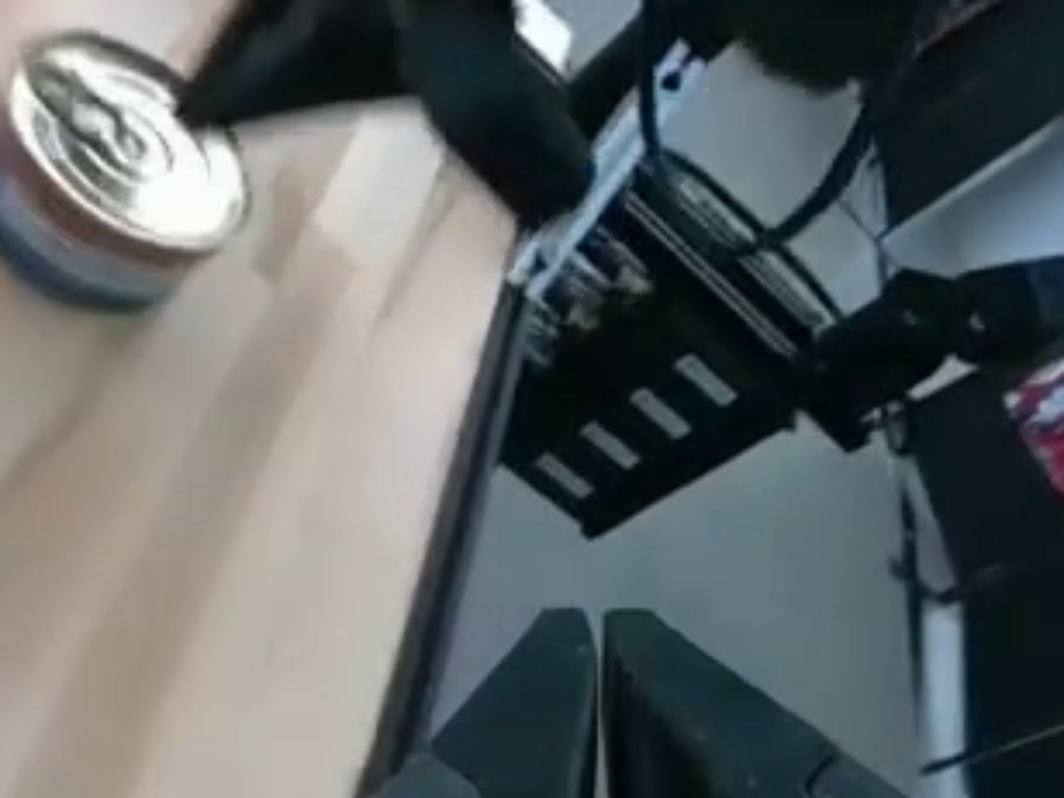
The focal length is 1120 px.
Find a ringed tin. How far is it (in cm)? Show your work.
Pixel: (108, 191)
Edges: (11, 80), (182, 274)
Size in pixels = √((182 - 11)² + (274 - 80)²) = 259 px
True size ≈ 7.6 cm
Depth = focal length · true size / size in pixels = 1120 · 7.6 / 259 = 32.9 cm
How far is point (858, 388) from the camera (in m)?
0.69
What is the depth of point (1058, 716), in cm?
216.3
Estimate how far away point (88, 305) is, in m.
0.36
